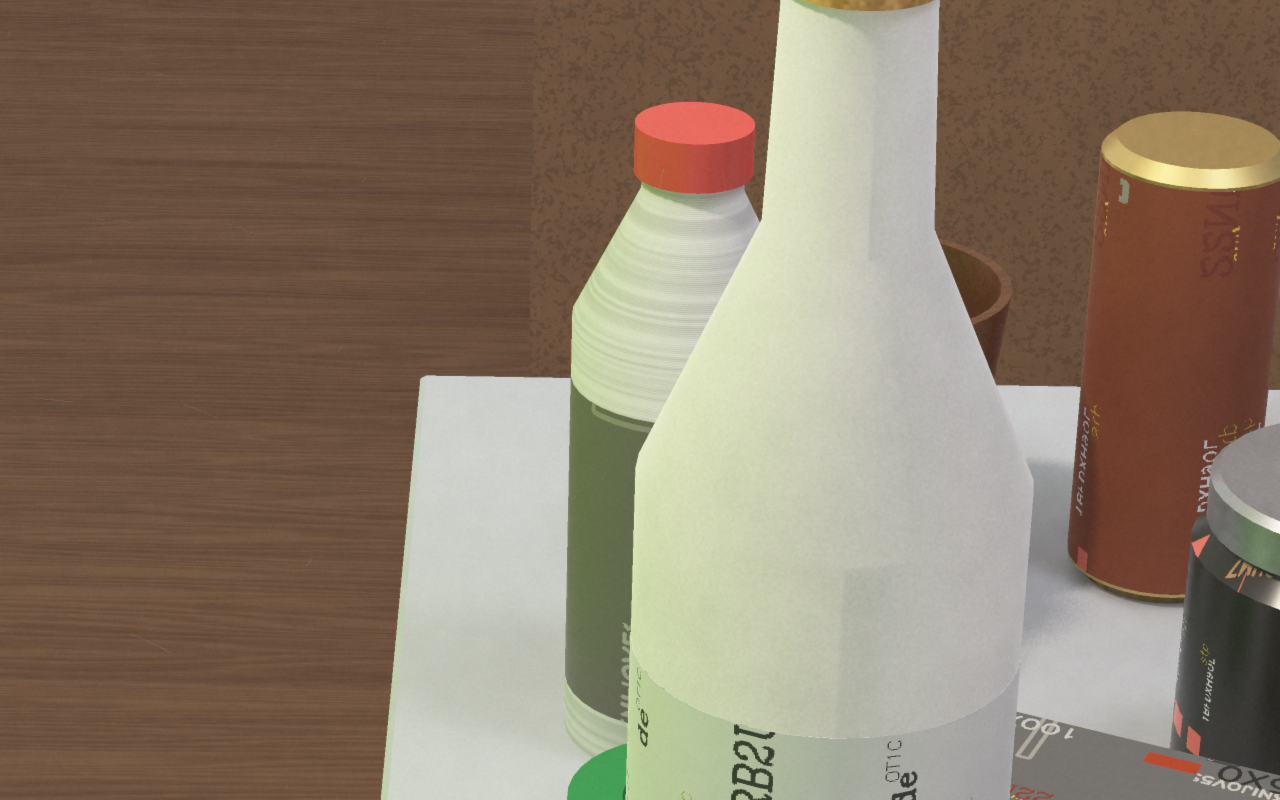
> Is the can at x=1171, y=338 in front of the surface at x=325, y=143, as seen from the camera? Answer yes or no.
Yes
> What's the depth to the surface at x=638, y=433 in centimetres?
91.0 centimetres from the camera.
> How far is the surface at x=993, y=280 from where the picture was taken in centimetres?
Maybe 101.6 centimetres.
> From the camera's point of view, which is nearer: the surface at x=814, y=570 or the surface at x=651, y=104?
Looks like the surface at x=814, y=570.
